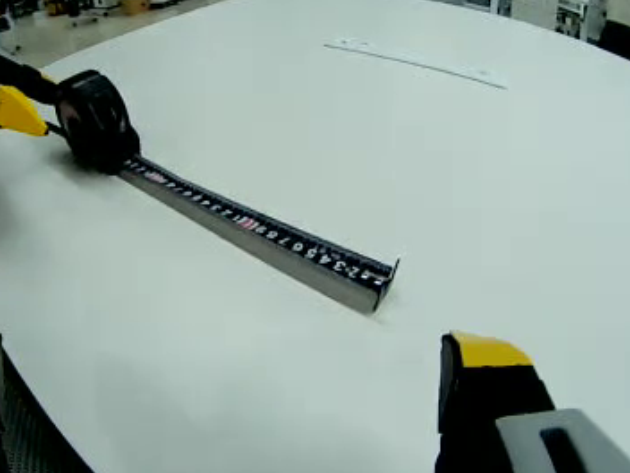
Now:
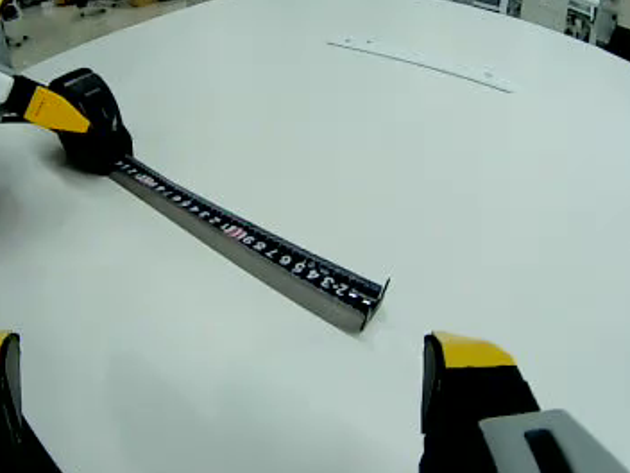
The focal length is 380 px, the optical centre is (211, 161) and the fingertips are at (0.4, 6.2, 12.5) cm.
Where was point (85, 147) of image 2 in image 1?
[94, 148]
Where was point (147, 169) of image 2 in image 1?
[156, 167]
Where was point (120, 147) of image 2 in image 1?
[129, 147]
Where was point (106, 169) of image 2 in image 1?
[115, 168]
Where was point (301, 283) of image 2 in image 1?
[314, 268]
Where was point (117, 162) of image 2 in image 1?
[126, 161]
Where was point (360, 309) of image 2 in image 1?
[372, 289]
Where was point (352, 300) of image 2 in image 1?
[364, 281]
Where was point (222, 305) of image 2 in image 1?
[237, 292]
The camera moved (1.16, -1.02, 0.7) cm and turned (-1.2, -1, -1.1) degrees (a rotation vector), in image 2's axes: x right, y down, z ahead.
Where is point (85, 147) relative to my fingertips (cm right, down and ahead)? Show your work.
Same point in image 1: (94, 148)
Lens distortion: small
With the camera's turn undone = (94, 148) rotated by (1.2, 1, 1.1) degrees = (101, 138)
Disparity in x = 101 − 85 = 16 px
Pixels from centre = 101 − 211 = -110 px
Depth = (focal length × move right − pixels from centre × move ahead) / disparity = (380 × 1.16 − (-110) × 0.7) / 16 = (440.8 − (-77)) / 16 = 517.8 / 16 = 32.4 cm
Right of the camera ≈ -11.2 cm
Down from the camera ≈ -1.2 cm
From the fingertips = (right, down, depth) − fingertips = (-11.2, -1.2, 32.4) − (0.4, 6.2, 12.5) = (-11.6, -7.4, 19.9) cm
Between the fingers? no
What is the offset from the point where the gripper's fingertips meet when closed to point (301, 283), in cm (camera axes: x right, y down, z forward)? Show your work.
Same point in image 1: (314, 268)
Lens distortion: too large to triangulate
Depth ≈ 20.3 cm
Right of the camera ≈ 5.1 cm
Down from the camera ≈ 6.9 cm
From the fingertips = (right, down, depth) − fingertips = (5.1, 6.9, 20.3) − (0.4, 6.2, 12.5) = (4.7, 0.7, 7.8) cm
Between the fingers? no
